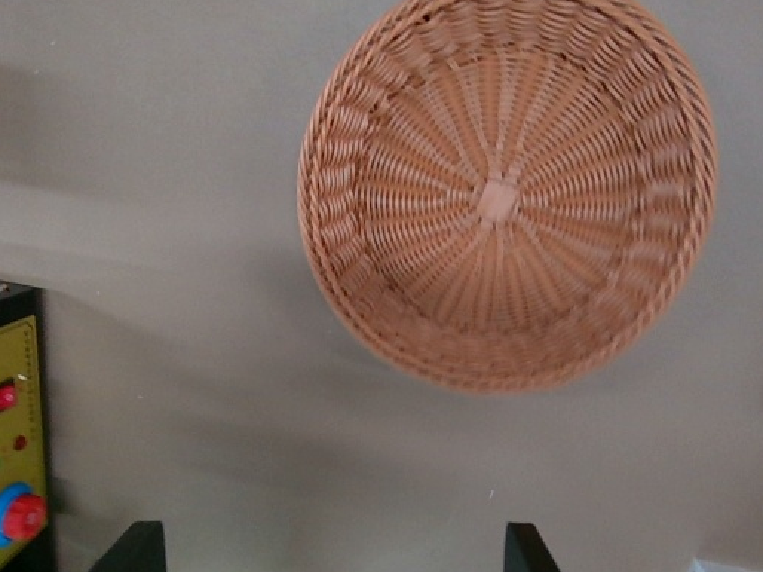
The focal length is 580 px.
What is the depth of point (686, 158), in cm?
39.4
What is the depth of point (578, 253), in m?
0.453
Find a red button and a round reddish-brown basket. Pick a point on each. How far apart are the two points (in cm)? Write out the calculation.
Red button: at (24, 520), depth ≈ 53.6 cm
Round reddish-brown basket: at (508, 164), depth ≈ 43.7 cm
Gap in the image plane ≈ 52.7 cm
Depth gap = 53.6 - 43.7 = 9.9 cm
Total distance = √(gap in the image plane² + depth gap²) = √(52.7² + 9.9²) = 53.6 cm
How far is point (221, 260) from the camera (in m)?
0.499
